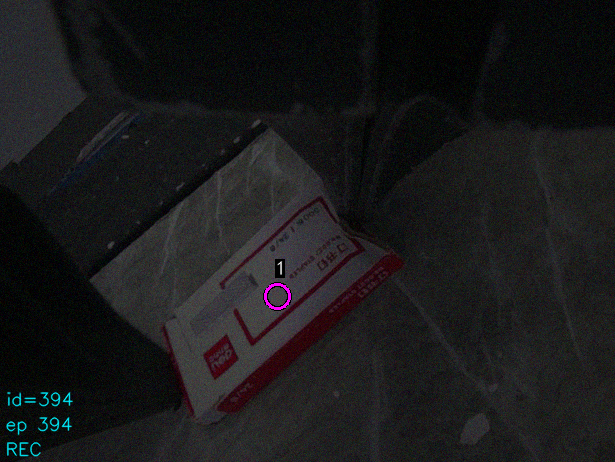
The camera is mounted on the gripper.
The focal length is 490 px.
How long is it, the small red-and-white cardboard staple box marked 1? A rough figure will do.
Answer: The real-world length of the small red-and-white cardboard staple box marked 1 comes to approximately 7 centimetres.
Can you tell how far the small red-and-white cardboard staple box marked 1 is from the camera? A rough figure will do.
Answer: The range from the camera to the small red-and-white cardboard staple box marked 1 is 14 centimetres.
